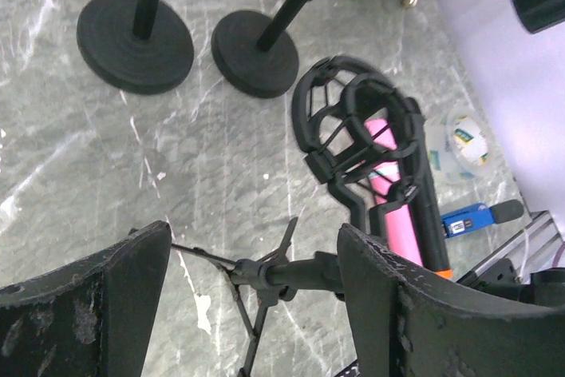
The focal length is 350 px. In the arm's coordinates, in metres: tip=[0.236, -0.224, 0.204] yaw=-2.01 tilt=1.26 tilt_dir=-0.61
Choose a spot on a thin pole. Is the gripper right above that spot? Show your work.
Thin pole: at (140, 33)
Where the gripper would land: (161, 266)
Gap right in the image ≈ -0.051 m
Gap up in the image ≈ 0.209 m
Image right, in the arm's axes = (cos(yaw), sin(yaw)) = (cos(-2.01), sin(-2.01)) = (-0.425, -0.905)
Image up, in the arm's axes = (-sin(yaw), cos(yaw)) = (0.905, -0.425)
Move = gap right · image right + gap up · image up = -0.051 · (-0.425, -0.905) + 0.209 · (0.905, -0.425) = (0.211, -0.043) m
Target = tip + move = (0.236, -0.224) + (0.211, -0.043) = (0.447, -0.267) m
Length of the move = √(0.211² + (-0.043)²) = 0.215 m
Lined up (within 0.02 m)? 0.215 ≥ 0.02, so no
